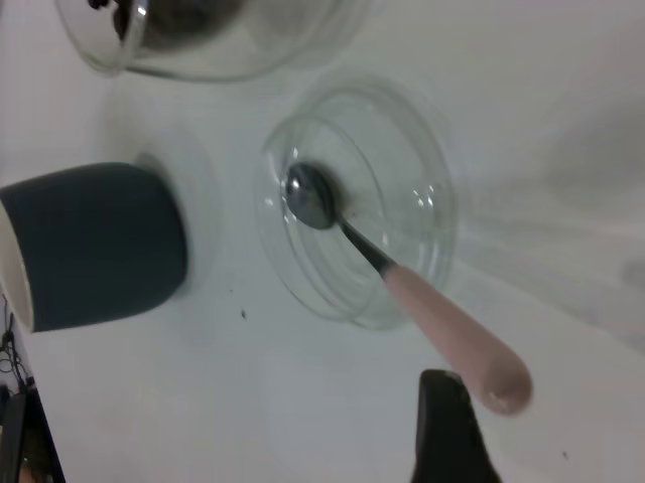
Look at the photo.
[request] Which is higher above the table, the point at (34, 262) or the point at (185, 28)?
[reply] the point at (34, 262)
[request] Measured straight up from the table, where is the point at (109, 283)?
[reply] about 0.051 metres
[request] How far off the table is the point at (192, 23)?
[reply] about 0.055 metres
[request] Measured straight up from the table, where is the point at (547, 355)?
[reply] about 0.000 metres
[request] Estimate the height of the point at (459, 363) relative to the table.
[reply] about 0.048 metres
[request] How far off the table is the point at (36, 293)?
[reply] about 0.088 metres
